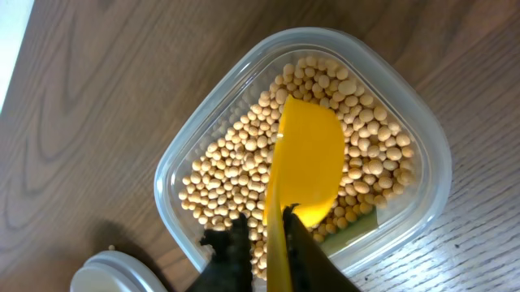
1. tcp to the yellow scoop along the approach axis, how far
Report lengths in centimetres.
Approximately 3.6 cm.
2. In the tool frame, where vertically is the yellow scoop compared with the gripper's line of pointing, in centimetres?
Go 1.5 cm up.
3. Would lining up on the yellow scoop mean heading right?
yes
